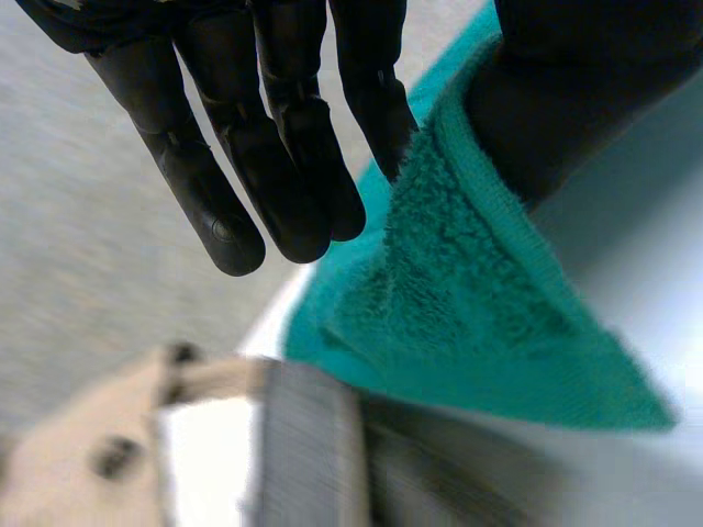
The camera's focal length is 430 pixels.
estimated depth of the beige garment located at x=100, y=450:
212 millimetres
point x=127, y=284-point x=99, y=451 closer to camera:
point x=99, y=451
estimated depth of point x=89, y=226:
496 millimetres
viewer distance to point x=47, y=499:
202 millimetres
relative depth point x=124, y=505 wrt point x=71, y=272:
-313 millimetres
